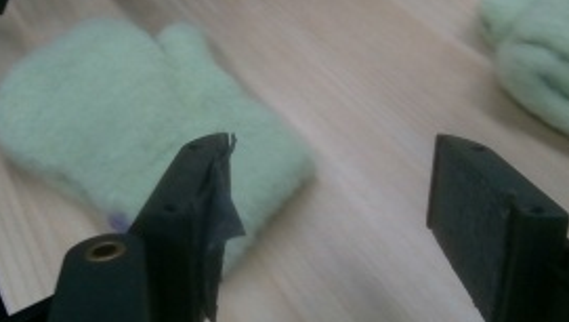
Operator: The plain mitten near [139, 121] is how far from the spot at [286, 186]?
Robot: 5.2 centimeters
Operator: Now find how far the spot at [171, 190] is from the spot at [17, 108].
Robot: 11.3 centimeters
Operator: Looking at this photo, is the spot at [72, 276] or the plain mitten near [139, 121] farther from where the picture was taken?
Robot: The plain mitten near [139, 121]
Operator: How far away does the spot at [286, 186] sit from the point where this was shot?
Robot: 15.1 centimeters
Operator: Checking: how far is the spot at [567, 19] from my camera right now?
Robot: 15.6 centimeters
Operator: Which of the two, the spot at [171, 190] or the spot at [17, 108], is further from the camera?
Robot: The spot at [17, 108]
